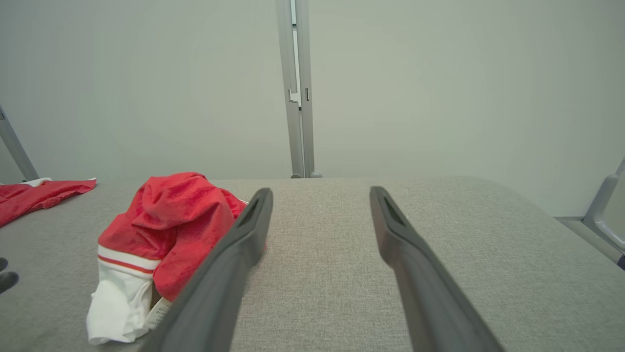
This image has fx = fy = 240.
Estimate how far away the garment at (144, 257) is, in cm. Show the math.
Real size ≈ 15.7 cm
Edge pixels: (88, 332), (205, 179)
Size in pixels = √((205 - 88)² + (332 - 179)²) = 193 px
Depth = focal length · real size / size in pixels = 240 · 15.7 / 193 = 19.5 cm
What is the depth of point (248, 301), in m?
0.231
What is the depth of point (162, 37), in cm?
63.1
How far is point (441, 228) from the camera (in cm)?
31.7
